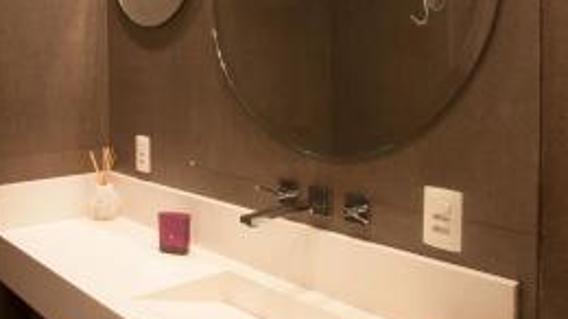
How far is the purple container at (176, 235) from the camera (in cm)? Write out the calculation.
Edge pixels: (174, 210), (174, 254)
Physical size ≈ 12.9 cm
Size in the image = 254 − 210 = 44 px
Focal length ≈ 530 px
Distance from the camera = focal length × physical size ÷ size in the image = 530 × 12.9 ÷ 44 = 155.4 cm
